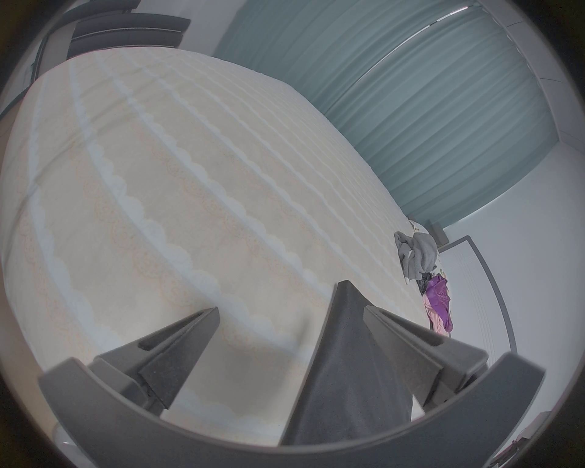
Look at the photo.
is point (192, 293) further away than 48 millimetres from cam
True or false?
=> true
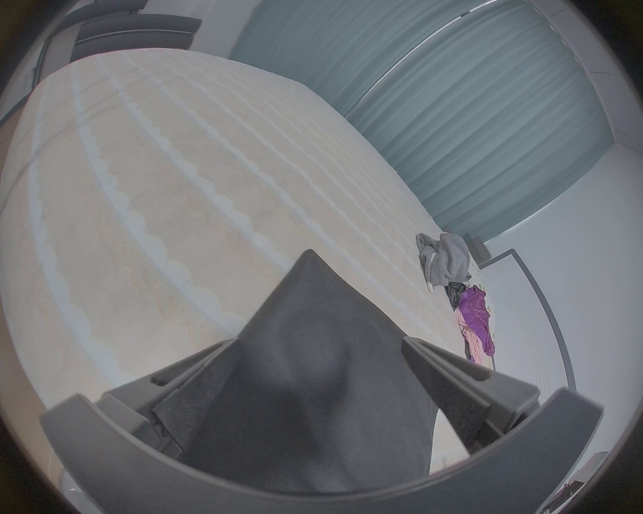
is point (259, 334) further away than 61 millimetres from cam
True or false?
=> true
